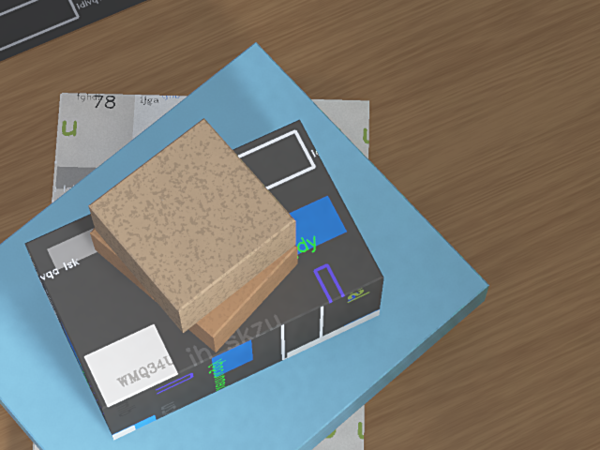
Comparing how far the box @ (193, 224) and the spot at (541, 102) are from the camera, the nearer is the box @ (193, 224).
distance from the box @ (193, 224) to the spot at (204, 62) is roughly 8.4 in
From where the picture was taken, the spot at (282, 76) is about 36.8 in away.
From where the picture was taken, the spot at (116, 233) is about 30.9 in away.
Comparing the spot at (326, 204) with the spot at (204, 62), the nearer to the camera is the spot at (326, 204).
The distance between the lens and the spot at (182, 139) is 31.5 in.
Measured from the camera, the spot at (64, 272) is 33.0 in away.
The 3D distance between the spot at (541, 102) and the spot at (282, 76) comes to 5.5 in.
